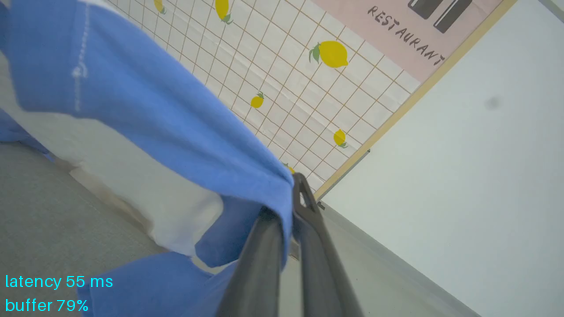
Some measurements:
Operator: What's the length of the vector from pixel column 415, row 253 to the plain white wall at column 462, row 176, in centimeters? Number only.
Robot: 39.9
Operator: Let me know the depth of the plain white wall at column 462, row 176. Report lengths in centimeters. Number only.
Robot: 67.9
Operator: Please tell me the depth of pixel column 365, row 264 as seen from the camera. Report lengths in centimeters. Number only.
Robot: 88.3
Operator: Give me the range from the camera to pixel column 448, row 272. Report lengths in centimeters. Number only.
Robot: 88.9
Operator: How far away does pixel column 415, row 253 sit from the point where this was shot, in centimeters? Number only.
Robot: 88.8
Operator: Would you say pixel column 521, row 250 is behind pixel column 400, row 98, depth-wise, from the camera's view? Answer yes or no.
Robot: Yes.
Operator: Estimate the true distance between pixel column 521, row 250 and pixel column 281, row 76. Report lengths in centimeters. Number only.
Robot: 105.0
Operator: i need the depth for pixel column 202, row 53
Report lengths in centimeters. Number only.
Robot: 54.8
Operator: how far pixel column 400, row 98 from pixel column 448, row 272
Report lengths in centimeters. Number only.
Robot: 86.2
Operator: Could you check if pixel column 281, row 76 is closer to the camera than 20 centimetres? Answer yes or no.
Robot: No.
